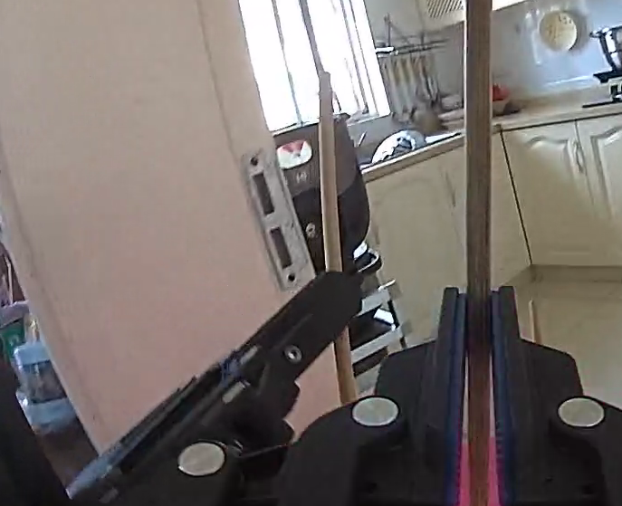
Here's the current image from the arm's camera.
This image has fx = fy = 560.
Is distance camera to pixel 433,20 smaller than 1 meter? No.
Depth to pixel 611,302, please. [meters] Approximately 2.03 meters.
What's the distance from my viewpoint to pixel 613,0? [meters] About 2.09 meters from the camera.
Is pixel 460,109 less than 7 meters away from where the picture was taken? Yes.
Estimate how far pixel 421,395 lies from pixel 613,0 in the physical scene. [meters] Straight line: 2.68 meters.
